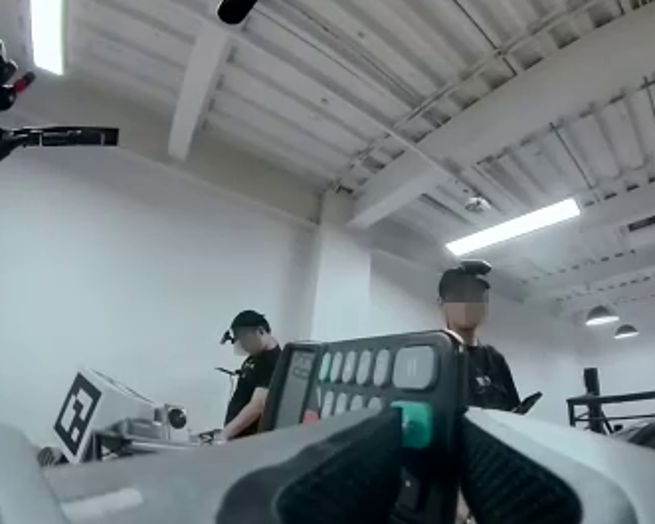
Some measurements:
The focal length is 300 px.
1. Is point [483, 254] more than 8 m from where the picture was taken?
Nope.
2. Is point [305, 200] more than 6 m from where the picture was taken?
Nope.
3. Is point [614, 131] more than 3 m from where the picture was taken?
Nope.
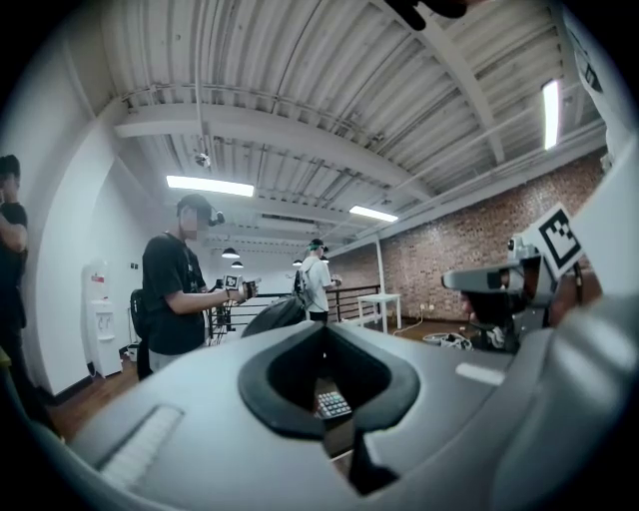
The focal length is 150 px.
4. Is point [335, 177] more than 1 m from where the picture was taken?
Yep.
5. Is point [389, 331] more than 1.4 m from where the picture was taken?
Yep.
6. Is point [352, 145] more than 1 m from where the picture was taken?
Yep.
